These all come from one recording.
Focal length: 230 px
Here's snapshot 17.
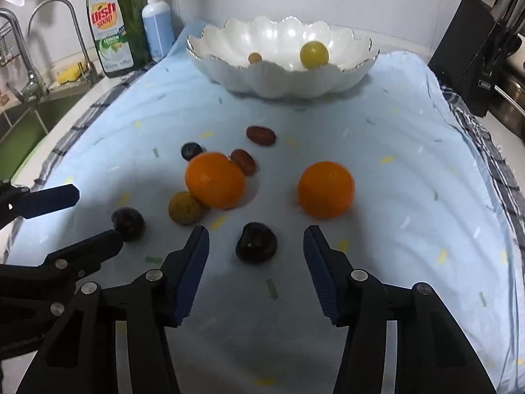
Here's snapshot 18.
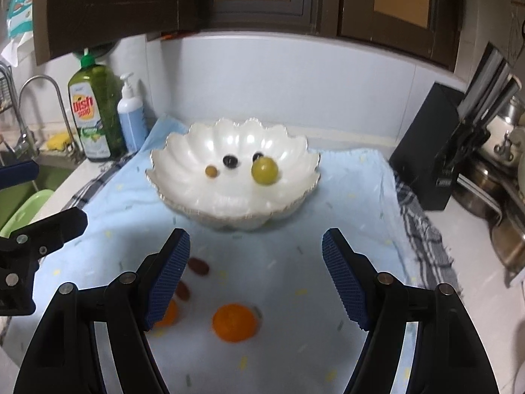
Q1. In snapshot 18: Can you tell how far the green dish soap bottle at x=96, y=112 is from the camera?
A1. Approximately 0.398 m.

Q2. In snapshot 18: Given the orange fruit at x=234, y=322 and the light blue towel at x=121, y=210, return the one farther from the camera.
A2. I think the light blue towel.

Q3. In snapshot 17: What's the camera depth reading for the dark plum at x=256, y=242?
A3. I'd estimate 0.145 m.

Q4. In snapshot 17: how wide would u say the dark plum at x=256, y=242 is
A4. roughly 0.026 m

